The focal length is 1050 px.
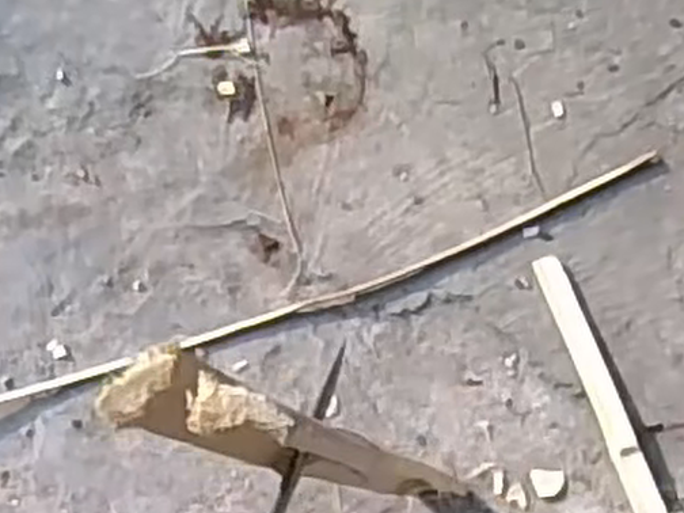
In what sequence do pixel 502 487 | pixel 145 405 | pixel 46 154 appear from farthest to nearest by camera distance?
pixel 46 154 → pixel 502 487 → pixel 145 405

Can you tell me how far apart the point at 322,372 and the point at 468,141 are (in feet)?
1.123

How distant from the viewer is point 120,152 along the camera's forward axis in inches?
53.47

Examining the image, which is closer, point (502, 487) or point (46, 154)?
point (502, 487)

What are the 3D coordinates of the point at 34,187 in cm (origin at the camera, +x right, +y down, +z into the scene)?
(-39.5, -8.7, 136.2)

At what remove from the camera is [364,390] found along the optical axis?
1264mm

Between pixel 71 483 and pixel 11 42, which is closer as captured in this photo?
pixel 71 483

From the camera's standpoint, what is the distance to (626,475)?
1.206 metres

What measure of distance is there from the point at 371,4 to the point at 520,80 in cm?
21.7

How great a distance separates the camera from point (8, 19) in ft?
4.630

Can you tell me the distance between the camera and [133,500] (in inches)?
49.80

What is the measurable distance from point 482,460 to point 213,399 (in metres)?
0.930

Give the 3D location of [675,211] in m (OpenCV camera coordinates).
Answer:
(0.411, -0.056, 1.286)

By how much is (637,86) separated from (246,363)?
59.6cm

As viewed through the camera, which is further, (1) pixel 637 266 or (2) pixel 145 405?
(1) pixel 637 266

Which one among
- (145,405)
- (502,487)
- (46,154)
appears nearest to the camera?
(145,405)

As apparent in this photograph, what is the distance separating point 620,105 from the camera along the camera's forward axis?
1.308m

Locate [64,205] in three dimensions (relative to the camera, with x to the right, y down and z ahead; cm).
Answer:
(-35.5, -6.4, 135.3)

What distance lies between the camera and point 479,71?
1336 millimetres

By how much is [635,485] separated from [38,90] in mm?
901

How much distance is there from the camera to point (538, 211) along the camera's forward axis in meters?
1.292

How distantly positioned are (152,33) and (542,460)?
29.02 inches

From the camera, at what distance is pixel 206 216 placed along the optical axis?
1.334 m
